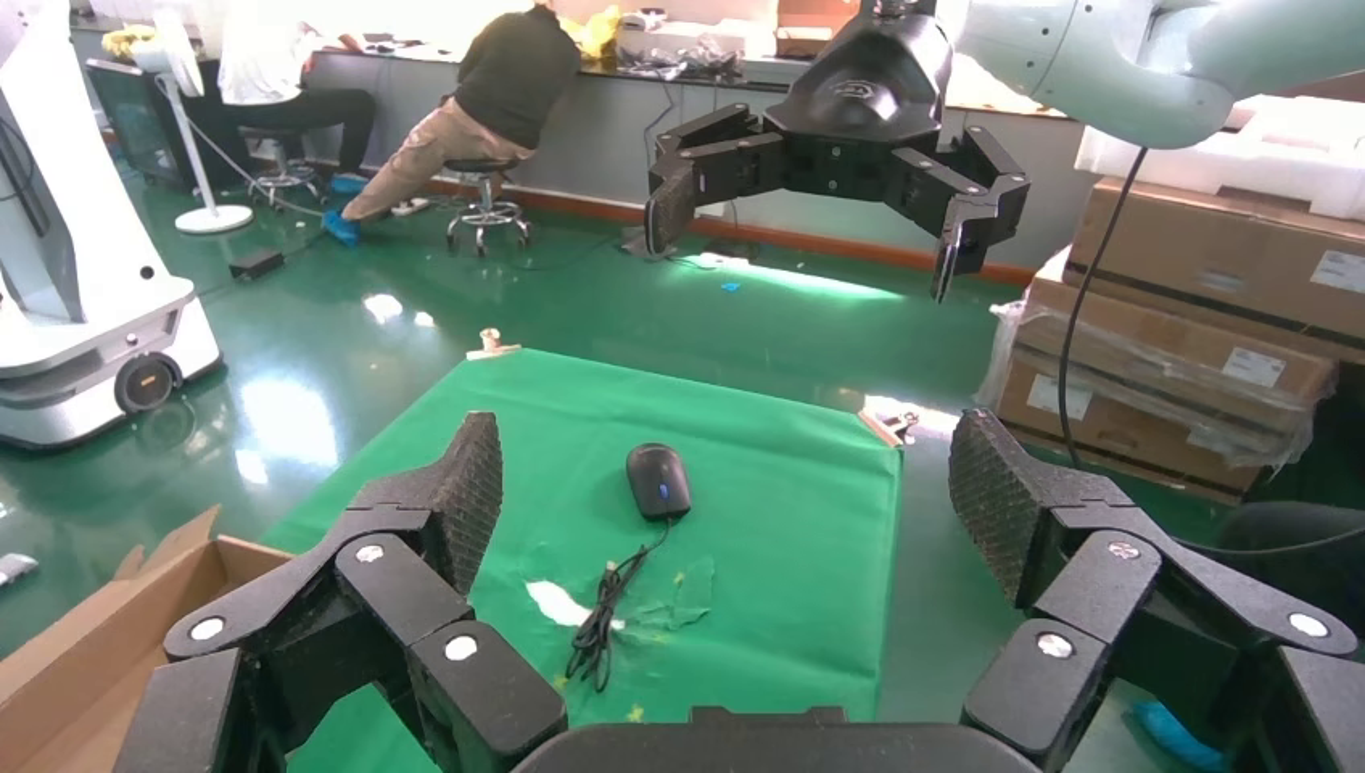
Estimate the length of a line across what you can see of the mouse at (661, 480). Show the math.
Real size ≈ 5.7 cm
Endpoints: (632, 488), (686, 474)
Apparent size = √((686 − 632)² + (488 − 474)²) = 56 px
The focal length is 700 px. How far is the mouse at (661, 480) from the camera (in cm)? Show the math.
Depth = focal length × real size / apparent size = 700 × 5.7 / 56 = 71.2 cm
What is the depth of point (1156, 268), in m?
1.649
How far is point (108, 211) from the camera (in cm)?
180.2
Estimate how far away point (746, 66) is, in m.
2.865
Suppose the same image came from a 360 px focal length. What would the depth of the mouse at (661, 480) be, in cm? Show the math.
Depth = focal length × real size / apparent size = 360 × 5.7 / 56 = 36.6 cm
